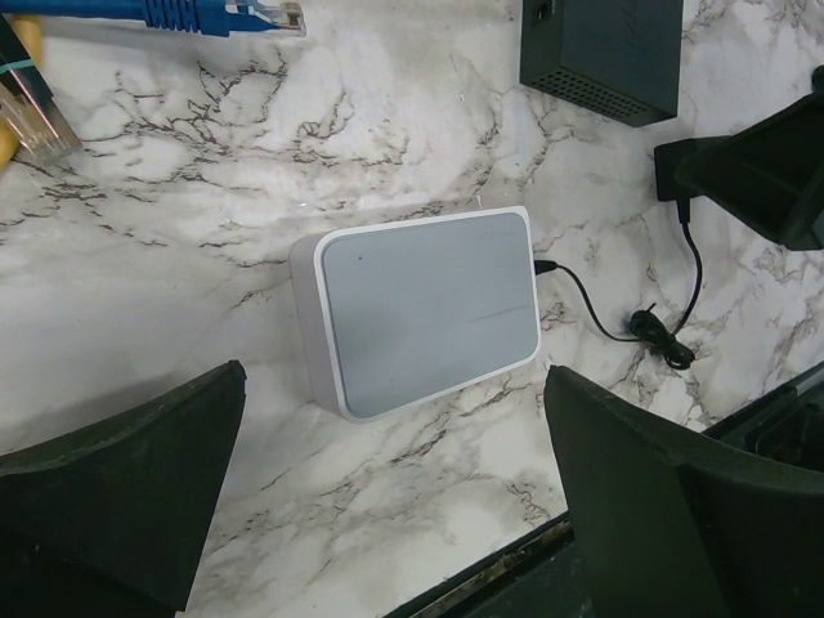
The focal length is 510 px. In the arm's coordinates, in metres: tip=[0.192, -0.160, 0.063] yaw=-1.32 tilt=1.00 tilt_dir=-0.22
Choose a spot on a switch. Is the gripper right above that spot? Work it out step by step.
Switch: at (426, 309)
Where the gripper would land: (347, 367)
Error right in the picture ~ 0.033 m
Error up in the picture ~ 0.020 m
Picture right, in the arm's axes = (cos(yaw), sin(yaw)) = (cos(-1.32), sin(-1.32)) = (0.248, -0.969)
Picture up, in the arm's axes = (-sin(yaw), cos(yaw)) = (0.969, 0.248)
Move = error right * picture right + error up * picture up = 0.033 * (0.248, -0.969) + 0.020 * (0.969, 0.248) = (0.028, -0.027) m
Goal = tip + move = (0.192, -0.160) + (0.028, -0.027) = (0.220, -0.187) m
Distance to move = sqrt(0.028**2 + (-0.027)**2) = 0.039 m
Lined up (within 0.02 m)? 0.039 >= 0.02, so no
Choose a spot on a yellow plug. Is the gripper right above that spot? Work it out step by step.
Yellow plug: at (28, 39)
Where the gripper would land: (347, 367)
Error right in the picture ~ -0.086 m
Error up in the picture ~ 0.094 m
Picture right, in the arm's axes = (cos(yaw), sin(yaw)) = (cos(-1.32), sin(-1.32)) = (0.248, -0.969)
Picture up, in the arm's axes = (-sin(yaw), cos(yaw)) = (0.969, 0.248)
Move = error right * picture right + error up * picture up = -0.086 * (0.248, -0.969) + 0.094 * (0.969, 0.248) = (0.070, 0.107) m
Goal = tip + move = (0.192, -0.160) + (0.070, 0.107) = (0.262, -0.053) m
Distance to move = sqrt(0.070**2 + 0.107**2) = 0.128 m
Lined up (within 0.02 m)? 0.128 >= 0.02, so no
